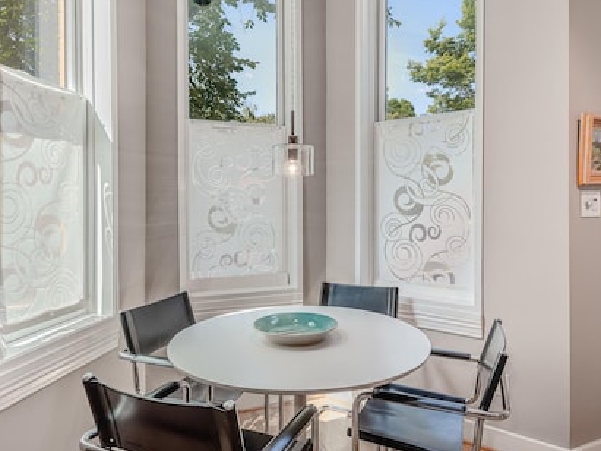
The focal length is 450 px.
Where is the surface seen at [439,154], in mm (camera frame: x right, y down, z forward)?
(811, -417, 2575)

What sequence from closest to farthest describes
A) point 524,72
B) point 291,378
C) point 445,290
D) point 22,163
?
point 291,378 < point 22,163 < point 524,72 < point 445,290

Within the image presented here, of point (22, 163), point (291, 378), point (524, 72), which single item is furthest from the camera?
point (524, 72)

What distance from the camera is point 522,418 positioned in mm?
2281

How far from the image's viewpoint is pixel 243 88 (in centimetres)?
288

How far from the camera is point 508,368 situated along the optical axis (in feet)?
7.56

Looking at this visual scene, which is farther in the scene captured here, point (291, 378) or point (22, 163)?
point (22, 163)

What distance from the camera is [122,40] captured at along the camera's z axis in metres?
2.32

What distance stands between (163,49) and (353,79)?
116cm

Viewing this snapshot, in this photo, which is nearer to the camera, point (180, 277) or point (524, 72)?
point (524, 72)

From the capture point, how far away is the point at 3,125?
1715 millimetres

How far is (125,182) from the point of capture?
2.41m

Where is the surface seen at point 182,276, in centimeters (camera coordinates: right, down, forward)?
(-69, 29, 269)

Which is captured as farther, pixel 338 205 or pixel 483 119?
pixel 338 205

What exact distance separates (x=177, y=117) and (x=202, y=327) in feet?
4.15

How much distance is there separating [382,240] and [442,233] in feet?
1.35

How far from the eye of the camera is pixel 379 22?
287 cm

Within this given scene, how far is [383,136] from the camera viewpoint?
281 centimetres

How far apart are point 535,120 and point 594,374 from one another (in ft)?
4.12

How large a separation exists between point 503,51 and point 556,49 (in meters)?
0.25

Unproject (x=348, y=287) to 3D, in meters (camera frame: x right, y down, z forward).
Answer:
(0.28, 0.35, 2.57)

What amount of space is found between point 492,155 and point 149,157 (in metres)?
1.88

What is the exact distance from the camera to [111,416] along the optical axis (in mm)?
1257
